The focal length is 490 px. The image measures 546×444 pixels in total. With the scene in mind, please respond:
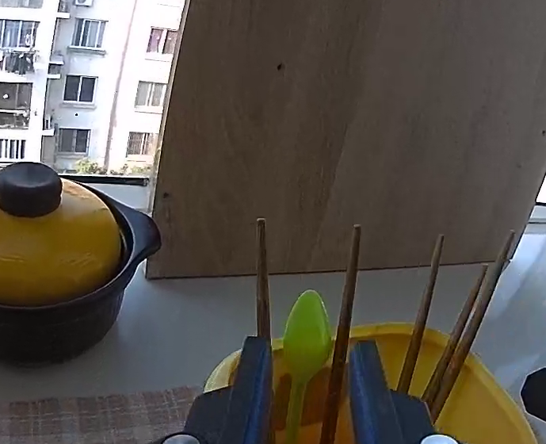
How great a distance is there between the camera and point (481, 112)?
52.3cm

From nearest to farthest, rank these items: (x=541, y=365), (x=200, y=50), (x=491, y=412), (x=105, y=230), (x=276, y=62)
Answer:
(x=491, y=412)
(x=105, y=230)
(x=200, y=50)
(x=276, y=62)
(x=541, y=365)

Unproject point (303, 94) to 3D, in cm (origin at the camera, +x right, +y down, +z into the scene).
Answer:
(2.6, -11.2, 42.0)

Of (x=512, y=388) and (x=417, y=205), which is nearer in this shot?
(x=512, y=388)

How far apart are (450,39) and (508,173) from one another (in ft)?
0.75

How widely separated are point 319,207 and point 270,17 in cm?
19.5

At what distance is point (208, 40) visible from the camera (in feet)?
1.19

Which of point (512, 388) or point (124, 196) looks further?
point (124, 196)

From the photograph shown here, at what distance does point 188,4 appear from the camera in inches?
13.62

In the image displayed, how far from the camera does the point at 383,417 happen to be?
0.285ft

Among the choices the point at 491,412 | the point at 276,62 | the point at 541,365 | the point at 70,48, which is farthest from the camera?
the point at 541,365

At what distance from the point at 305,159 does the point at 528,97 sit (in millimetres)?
325

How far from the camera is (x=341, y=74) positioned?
16.75 inches

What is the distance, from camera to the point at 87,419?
0.29 metres

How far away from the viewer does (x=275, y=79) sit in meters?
0.40

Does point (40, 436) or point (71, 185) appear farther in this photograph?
point (71, 185)

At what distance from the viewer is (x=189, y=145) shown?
39.9cm

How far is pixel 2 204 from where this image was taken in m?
0.29

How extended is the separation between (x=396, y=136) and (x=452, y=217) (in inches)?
6.39

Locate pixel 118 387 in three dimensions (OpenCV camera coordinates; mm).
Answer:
(-113, 118, 327)

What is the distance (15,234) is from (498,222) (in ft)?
1.95

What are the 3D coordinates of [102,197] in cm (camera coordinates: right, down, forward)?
(-14.1, -2.1, 38.7)

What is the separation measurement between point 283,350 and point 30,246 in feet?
0.60
